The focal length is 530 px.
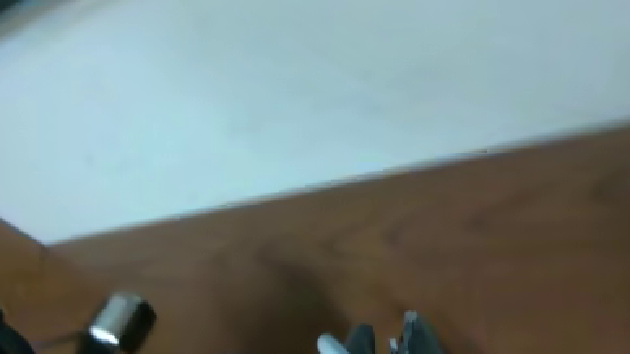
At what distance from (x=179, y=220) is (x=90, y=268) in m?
0.20

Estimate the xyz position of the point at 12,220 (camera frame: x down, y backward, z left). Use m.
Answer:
(0.083, -1.078, 0.574)

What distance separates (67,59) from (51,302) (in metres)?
0.50

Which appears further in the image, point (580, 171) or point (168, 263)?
point (168, 263)

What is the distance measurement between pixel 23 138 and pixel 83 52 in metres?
0.26

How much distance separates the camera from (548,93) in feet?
1.81

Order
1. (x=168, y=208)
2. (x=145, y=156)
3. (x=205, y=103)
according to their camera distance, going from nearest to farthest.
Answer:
1. (x=205, y=103)
2. (x=145, y=156)
3. (x=168, y=208)

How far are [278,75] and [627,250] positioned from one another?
0.42 metres

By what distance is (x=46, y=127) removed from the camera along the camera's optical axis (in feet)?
2.66

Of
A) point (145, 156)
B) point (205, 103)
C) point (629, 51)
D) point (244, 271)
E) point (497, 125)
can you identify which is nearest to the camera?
point (629, 51)

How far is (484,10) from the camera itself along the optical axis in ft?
1.63

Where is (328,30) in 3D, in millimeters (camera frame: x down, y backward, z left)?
(-154, -556, -16)

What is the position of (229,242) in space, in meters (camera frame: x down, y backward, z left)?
(0.100, -0.818, 0.126)

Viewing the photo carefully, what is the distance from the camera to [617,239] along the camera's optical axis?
487mm

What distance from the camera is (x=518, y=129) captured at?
0.60 metres

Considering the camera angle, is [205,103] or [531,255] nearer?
[531,255]

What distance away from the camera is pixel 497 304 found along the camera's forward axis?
0.52 metres

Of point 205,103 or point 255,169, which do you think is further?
point 255,169

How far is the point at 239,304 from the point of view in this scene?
72.1cm

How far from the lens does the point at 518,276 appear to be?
0.52m

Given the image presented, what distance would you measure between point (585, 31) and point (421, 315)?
335 mm

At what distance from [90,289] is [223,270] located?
295 mm

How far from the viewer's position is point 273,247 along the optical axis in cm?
75.7
